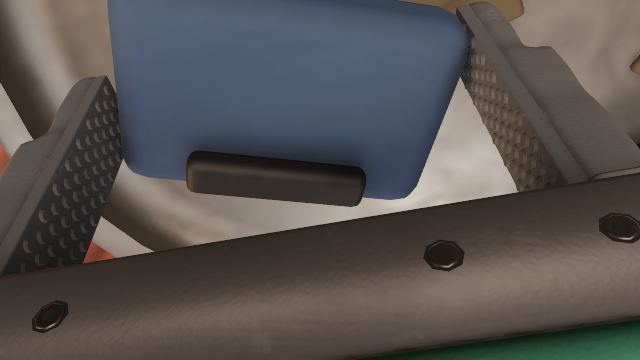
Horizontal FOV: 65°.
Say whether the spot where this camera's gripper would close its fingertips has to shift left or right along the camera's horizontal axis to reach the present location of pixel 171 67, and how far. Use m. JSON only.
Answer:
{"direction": "left", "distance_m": 0.025}

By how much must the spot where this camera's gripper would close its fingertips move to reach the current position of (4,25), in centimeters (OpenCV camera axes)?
(-17.1, -5.7, 14.2)

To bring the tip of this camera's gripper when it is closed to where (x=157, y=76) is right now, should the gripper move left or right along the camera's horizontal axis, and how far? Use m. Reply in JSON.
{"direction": "left", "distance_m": 0.029}

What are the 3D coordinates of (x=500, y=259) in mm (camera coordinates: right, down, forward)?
(21, 9, 59)

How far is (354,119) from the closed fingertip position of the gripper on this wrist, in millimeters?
29

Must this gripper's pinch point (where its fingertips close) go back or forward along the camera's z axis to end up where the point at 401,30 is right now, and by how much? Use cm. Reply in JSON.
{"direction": "back", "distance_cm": 2.7}

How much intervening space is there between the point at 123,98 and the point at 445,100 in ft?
0.275

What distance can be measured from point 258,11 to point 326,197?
5.3 centimetres

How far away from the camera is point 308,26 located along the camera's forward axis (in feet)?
0.388

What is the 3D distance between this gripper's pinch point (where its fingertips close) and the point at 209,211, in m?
0.281

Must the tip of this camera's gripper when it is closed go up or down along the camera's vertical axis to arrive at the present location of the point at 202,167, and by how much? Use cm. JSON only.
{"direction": "down", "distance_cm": 2.9}

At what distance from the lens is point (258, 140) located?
138mm

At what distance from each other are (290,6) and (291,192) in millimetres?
49

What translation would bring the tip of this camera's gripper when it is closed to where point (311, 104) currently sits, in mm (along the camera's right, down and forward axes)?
(8, 12, -18)

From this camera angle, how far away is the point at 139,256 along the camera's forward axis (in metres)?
0.070

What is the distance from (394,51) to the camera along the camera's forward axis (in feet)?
0.403

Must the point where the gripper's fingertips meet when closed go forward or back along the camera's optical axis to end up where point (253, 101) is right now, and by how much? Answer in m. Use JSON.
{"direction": "back", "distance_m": 0.019}

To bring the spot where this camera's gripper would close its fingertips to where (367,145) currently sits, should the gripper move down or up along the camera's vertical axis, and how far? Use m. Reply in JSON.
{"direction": "down", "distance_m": 0.022}

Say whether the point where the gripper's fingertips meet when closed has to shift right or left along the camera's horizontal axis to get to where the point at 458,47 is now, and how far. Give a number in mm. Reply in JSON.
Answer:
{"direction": "right", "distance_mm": 45}

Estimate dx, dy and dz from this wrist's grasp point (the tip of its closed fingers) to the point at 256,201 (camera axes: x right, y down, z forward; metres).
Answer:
(-0.041, 0.049, 0.259)
